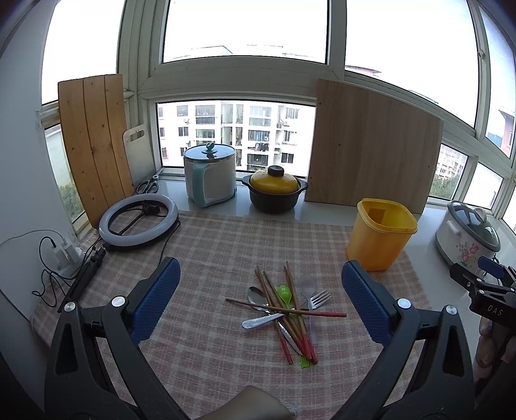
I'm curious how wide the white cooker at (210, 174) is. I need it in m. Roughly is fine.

about 0.16 m

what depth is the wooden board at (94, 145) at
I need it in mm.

about 413 mm

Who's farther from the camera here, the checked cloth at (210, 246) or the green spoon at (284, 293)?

the checked cloth

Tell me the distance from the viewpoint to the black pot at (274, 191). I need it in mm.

about 555 mm

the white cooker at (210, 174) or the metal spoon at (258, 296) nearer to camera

the metal spoon

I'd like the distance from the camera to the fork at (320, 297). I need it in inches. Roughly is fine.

about 14 in

